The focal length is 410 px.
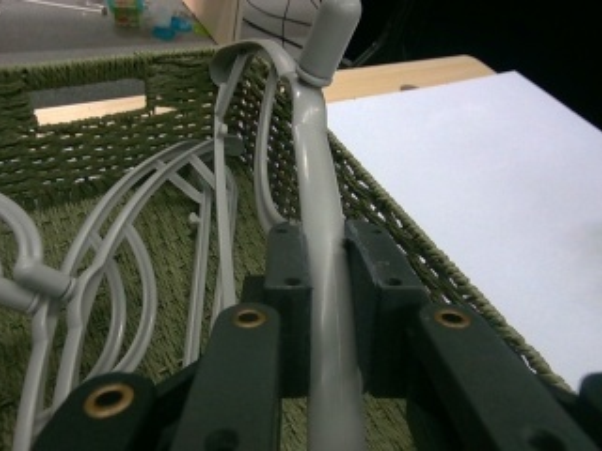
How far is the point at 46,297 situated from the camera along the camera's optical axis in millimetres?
205

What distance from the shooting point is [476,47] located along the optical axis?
130.0cm

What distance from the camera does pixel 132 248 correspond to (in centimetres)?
29.2

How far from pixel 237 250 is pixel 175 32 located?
1802 mm

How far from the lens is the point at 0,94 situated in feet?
0.864

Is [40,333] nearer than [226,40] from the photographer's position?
Yes

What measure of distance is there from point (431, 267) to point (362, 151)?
0.275 meters

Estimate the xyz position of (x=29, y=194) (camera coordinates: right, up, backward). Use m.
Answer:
(-0.220, 0.025, -0.322)

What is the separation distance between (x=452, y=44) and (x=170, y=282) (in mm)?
1377

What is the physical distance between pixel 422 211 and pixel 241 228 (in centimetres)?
20.5

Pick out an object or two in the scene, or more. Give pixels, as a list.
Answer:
- grey hanger (316, 177)

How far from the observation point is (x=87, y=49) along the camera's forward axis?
5.231 feet

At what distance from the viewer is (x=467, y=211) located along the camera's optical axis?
1.533 feet

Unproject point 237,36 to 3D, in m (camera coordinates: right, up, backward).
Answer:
(-0.274, 0.818, -1.756)

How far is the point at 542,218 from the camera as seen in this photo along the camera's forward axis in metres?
0.490

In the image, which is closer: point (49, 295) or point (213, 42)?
point (49, 295)

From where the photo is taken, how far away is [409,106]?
1.917 feet

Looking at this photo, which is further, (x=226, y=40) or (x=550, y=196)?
(x=226, y=40)
